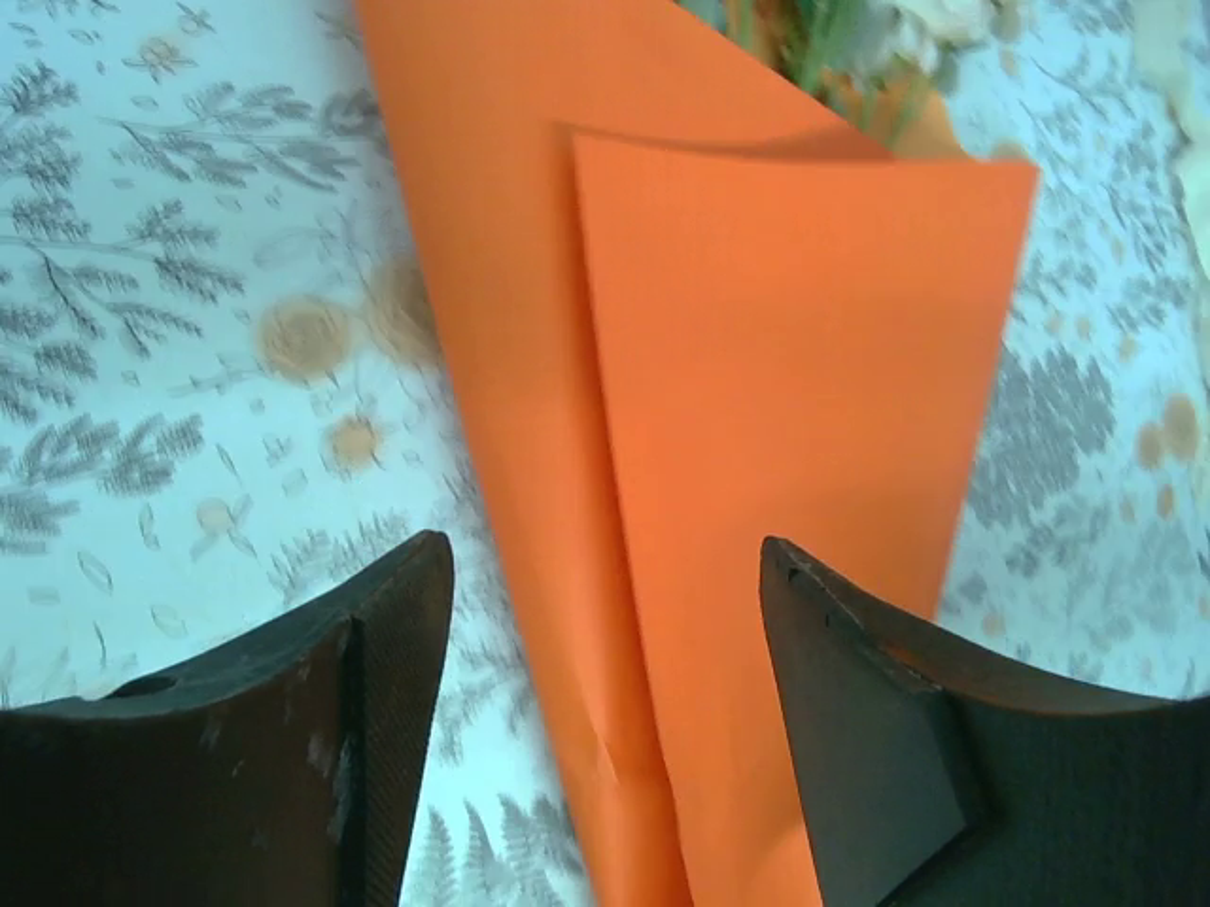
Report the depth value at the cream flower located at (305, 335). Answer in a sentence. In this image, the depth of the cream flower located at (305, 335) is roughly 24.8 cm.
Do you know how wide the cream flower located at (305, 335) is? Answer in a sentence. The cream flower located at (305, 335) has a width of 3.0 cm.
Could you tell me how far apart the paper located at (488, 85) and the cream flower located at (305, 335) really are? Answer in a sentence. The paper located at (488, 85) and the cream flower located at (305, 335) sit about 10.1 cm from each other.
